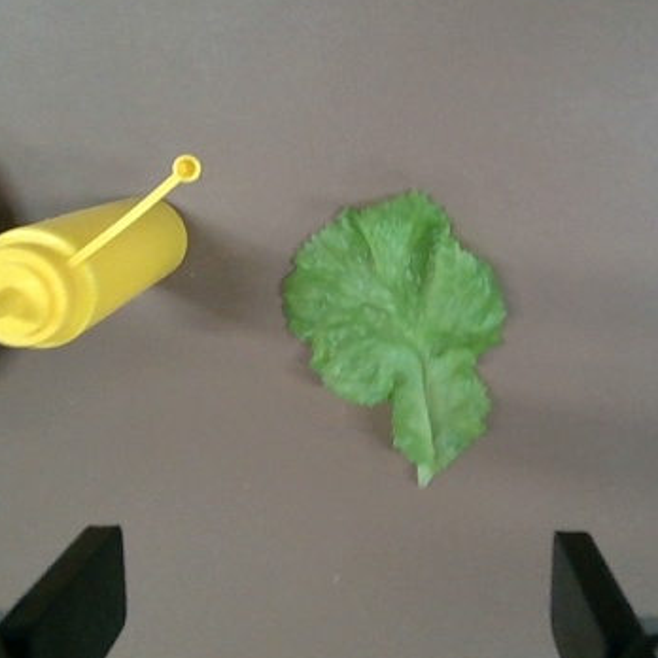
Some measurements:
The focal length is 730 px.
Query: If the frame were rotated by one half-turn, where would the yellow bottle at 53,277 sit relative to the leaf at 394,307, right or left? Format: JSON
Result: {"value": "right"}
Query: If a bug swapped left and right in a detector, which object would it wrongly call the left one, the yellow bottle at 53,277 or the leaf? Format: JSON
Result: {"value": "the leaf"}
Query: Does `assert z(the yellow bottle at 53,277) >= z(the leaf)` pass, with z the distance along the camera's optical axis? Format: JSON
Result: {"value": "no"}
